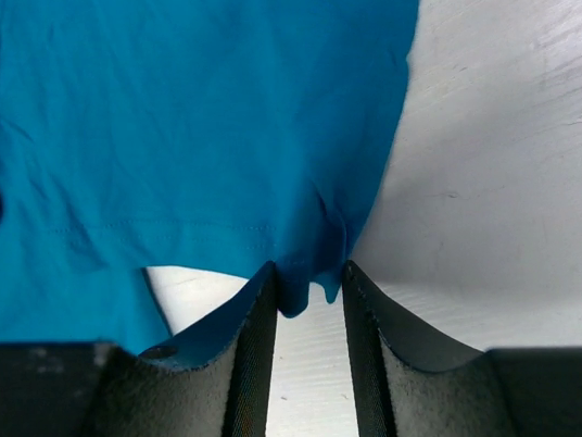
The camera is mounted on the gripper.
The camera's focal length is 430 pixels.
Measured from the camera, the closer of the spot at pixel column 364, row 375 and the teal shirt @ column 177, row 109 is the spot at pixel column 364, row 375.
